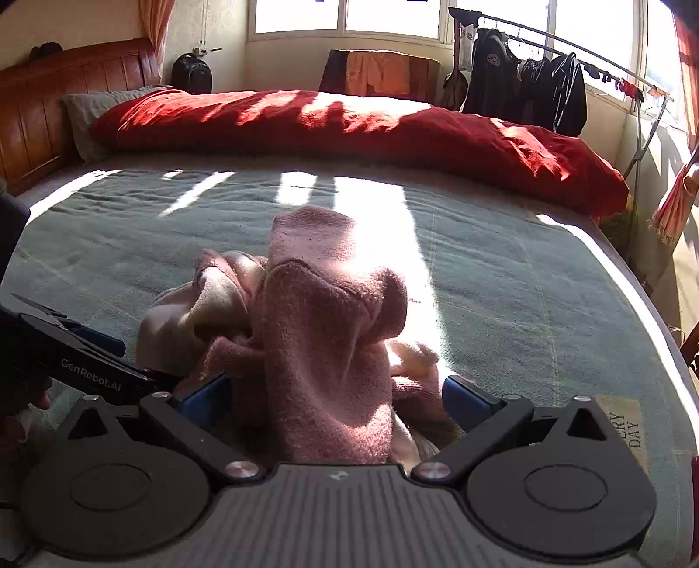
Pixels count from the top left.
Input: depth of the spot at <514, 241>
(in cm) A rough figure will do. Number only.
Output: 49
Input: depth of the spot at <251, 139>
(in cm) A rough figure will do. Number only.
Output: 78
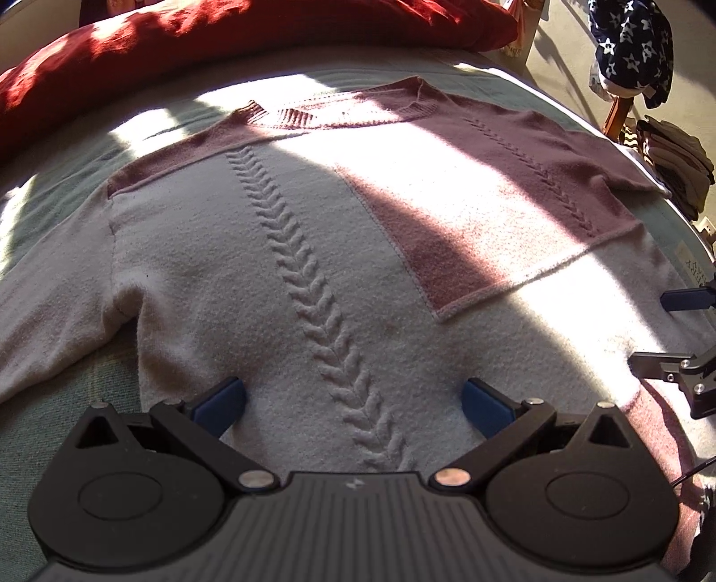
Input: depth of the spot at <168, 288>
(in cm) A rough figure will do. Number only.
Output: 16
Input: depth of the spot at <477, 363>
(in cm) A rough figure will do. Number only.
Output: 15
